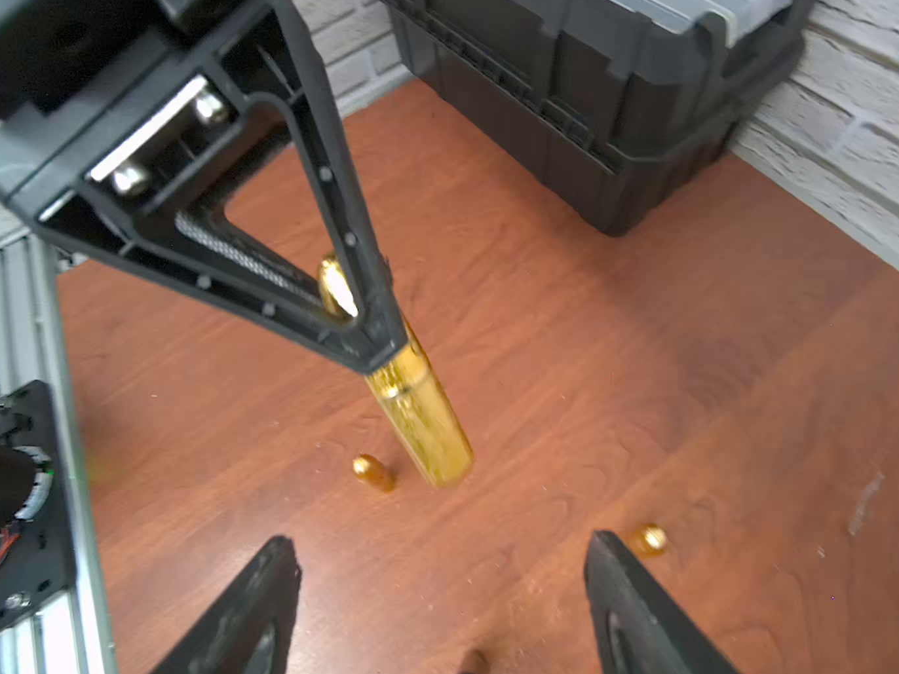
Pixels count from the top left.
Question: In gripper coordinates, how is the lipstick at pixel <417, 410> offset from the fingertips in cm?
Answer: Travel 1.0cm left, 0.4cm up and 4.2cm forward.

